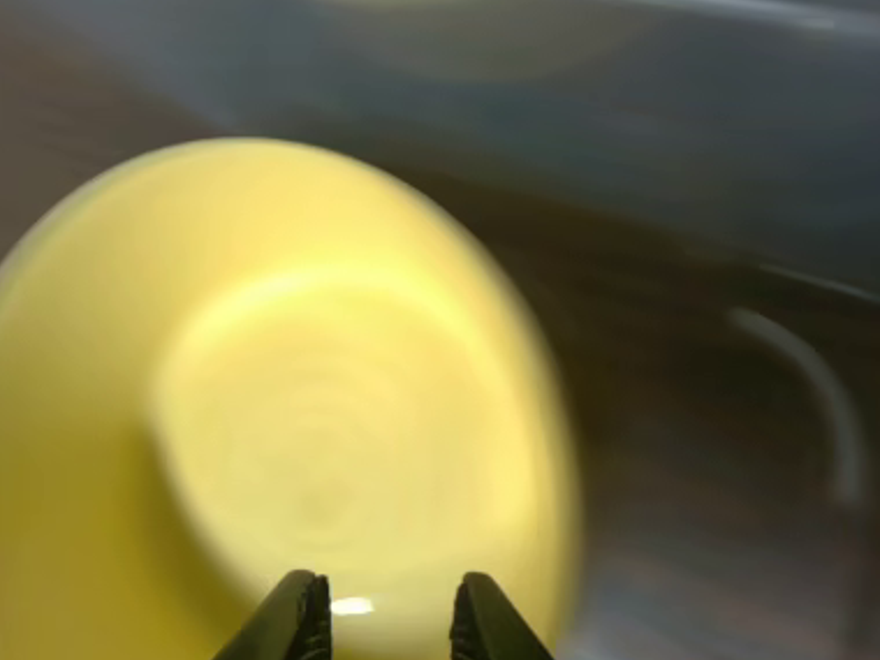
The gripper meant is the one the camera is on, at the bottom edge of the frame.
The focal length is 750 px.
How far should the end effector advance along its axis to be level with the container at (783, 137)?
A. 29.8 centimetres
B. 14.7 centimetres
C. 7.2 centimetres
C
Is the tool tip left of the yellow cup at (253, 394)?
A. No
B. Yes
A
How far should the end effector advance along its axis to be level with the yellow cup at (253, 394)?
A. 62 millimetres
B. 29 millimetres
A
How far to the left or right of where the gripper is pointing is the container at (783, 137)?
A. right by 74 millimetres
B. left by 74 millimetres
A
